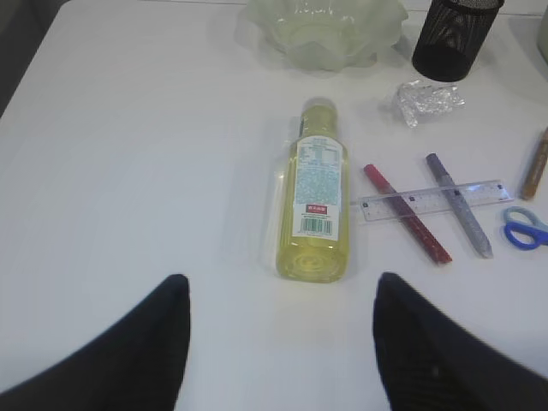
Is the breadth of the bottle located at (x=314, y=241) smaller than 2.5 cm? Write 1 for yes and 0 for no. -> 0
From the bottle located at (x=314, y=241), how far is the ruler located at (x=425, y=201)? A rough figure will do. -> My estimate is 16 cm.
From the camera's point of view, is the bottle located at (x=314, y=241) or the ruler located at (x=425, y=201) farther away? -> The ruler is further.
